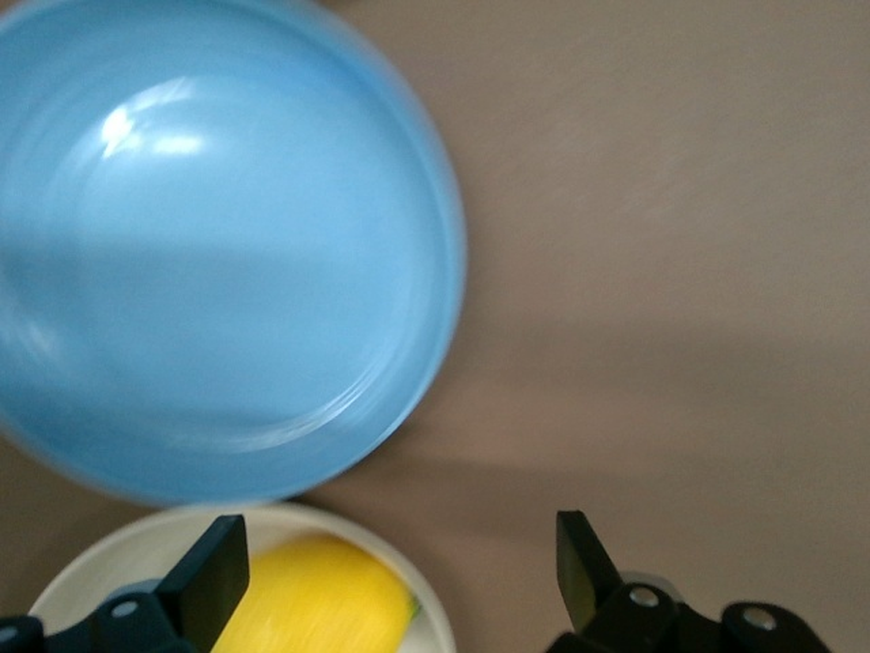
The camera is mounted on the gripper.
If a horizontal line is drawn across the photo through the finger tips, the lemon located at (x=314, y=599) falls below it.
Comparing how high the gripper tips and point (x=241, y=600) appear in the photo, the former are higher.
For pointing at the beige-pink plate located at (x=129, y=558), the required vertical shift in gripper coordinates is down.
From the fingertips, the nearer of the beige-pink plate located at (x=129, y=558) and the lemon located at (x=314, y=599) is the lemon.
